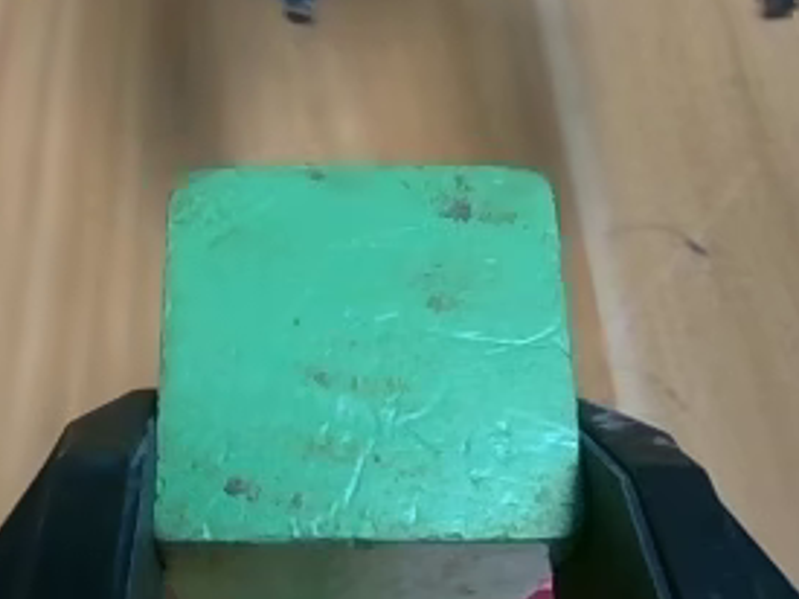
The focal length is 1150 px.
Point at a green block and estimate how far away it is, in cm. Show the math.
Location: (370, 405)
Edge pixels: (161, 391), (573, 391)
Span in the image = 573 − 161 = 412 px
True span ≈ 3.9 cm
Distance from the camera = focal length × true span / span in the image = 1150 × 3.9 / 412 = 10.9 cm
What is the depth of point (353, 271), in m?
0.114
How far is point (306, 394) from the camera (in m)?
0.109
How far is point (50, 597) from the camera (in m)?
0.087
